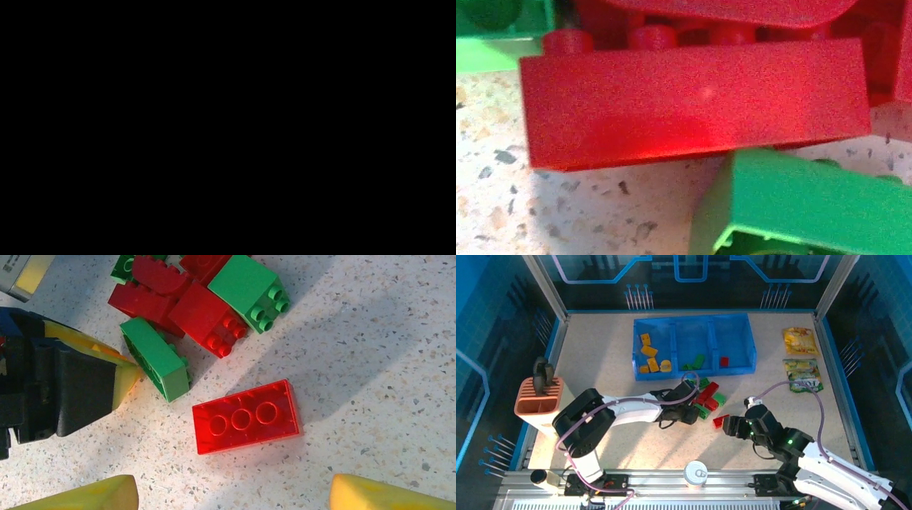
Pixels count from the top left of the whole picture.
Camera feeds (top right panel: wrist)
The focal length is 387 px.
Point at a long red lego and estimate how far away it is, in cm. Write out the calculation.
Pixel: (693, 103)
Edge pixels: (524, 107), (864, 70)
Size in pixels = sqrt((864 - 524)**2 + (107 - 70)**2) = 342 px
Physical size ~ 6.2 cm
Distance from the camera = focal length * physical size / size in pixels = 387 * 6.2 / 342 = 7.0 cm
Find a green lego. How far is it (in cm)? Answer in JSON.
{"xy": [847, 231], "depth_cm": 7.1}
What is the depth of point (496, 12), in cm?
7.3
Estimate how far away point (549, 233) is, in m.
0.095
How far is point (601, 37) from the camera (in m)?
0.080
